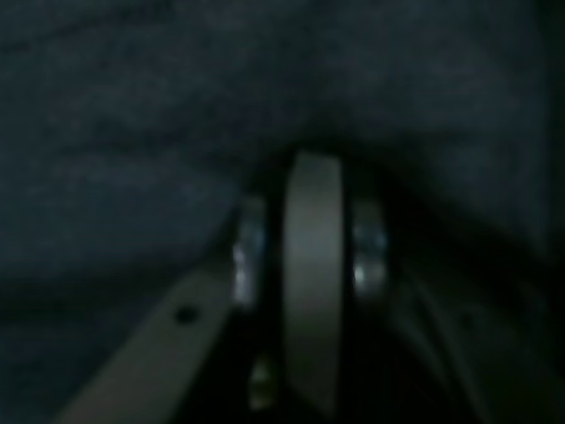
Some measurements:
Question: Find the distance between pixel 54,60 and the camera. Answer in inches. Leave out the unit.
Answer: 5.2

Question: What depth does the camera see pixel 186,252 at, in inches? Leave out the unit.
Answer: 5.0

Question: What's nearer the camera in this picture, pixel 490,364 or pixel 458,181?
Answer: pixel 490,364

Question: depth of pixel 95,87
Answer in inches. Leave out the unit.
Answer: 5.1

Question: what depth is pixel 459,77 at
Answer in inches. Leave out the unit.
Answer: 4.3

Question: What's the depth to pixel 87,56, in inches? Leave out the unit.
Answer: 5.1

